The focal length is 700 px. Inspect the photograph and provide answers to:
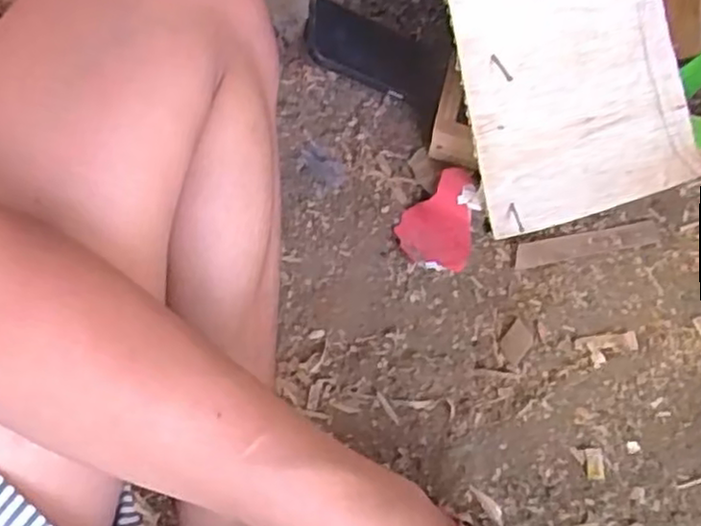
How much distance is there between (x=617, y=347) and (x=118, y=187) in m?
0.433

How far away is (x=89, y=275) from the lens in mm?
269

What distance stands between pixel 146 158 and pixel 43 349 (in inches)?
4.63

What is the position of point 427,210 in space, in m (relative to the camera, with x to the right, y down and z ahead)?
(0.071, -0.048, 0.648)

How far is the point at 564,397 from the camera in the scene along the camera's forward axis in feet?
1.871

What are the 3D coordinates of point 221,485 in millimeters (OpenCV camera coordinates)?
(-51, 87, 276)

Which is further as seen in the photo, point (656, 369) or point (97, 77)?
point (656, 369)

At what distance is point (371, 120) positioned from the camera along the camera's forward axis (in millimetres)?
715

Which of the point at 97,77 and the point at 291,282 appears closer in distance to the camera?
the point at 97,77

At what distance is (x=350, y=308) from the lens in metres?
0.621

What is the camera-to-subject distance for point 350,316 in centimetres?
61.7

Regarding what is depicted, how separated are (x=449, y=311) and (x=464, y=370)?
0.056 meters

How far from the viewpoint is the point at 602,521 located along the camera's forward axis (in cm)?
52.4

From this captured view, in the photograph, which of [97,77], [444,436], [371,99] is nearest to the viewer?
[97,77]

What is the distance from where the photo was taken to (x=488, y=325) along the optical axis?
0.610 meters

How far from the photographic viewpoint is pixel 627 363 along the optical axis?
58.1cm

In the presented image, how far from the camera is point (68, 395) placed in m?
0.252

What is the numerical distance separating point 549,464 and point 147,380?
0.385m

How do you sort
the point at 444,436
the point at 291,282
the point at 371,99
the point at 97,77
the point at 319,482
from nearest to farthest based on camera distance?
the point at 319,482, the point at 97,77, the point at 444,436, the point at 291,282, the point at 371,99

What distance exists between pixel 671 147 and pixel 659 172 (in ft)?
0.095

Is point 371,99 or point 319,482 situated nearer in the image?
point 319,482

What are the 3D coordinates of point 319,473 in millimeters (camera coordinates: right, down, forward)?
(-12, 83, 276)

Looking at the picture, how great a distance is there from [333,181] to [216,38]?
329 mm
